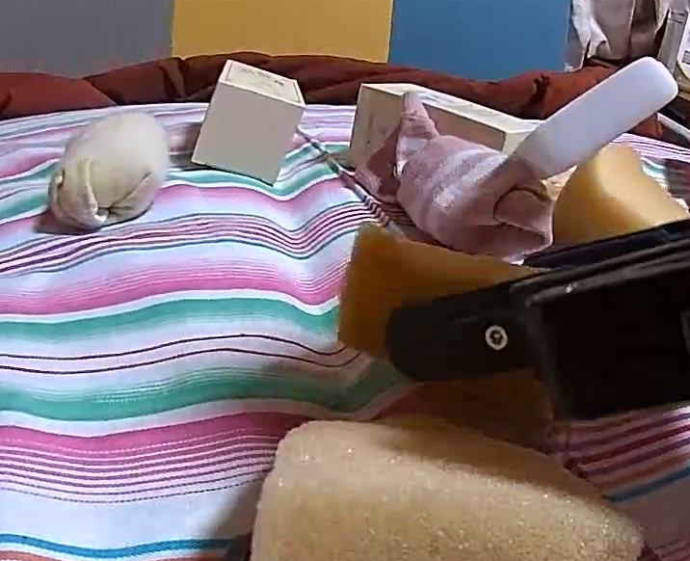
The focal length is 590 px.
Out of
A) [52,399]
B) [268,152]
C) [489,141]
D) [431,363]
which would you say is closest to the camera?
[431,363]

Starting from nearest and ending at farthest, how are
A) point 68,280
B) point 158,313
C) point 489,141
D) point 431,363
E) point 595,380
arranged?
point 595,380
point 431,363
point 158,313
point 68,280
point 489,141

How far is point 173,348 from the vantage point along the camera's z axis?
18.0cm

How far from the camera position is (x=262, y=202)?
30.4 centimetres

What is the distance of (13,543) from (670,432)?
18.6cm

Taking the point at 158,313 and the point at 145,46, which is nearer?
the point at 158,313

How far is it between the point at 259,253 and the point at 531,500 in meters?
0.18

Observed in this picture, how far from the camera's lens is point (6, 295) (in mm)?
206

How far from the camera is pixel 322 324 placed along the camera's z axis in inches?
8.55

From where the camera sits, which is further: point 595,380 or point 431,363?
point 431,363

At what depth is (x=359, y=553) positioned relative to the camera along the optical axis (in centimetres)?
8.4

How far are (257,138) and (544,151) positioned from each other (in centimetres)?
17.9

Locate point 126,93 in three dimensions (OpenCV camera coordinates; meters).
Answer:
(-0.257, -0.230, 0.646)

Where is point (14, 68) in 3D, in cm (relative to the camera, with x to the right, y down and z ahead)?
(-57.5, -39.6, 87.8)

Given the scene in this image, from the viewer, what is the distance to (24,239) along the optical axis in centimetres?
25.2

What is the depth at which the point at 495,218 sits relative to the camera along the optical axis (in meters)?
0.22

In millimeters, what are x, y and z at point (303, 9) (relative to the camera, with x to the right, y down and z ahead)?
(-79, -475, 951)

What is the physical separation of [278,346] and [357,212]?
0.11 meters

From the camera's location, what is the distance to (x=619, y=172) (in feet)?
0.82

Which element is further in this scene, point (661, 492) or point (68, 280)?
point (68, 280)

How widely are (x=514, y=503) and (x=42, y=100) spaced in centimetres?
54.8

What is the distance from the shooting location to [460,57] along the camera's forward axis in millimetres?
1033

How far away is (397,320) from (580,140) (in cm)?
10.1
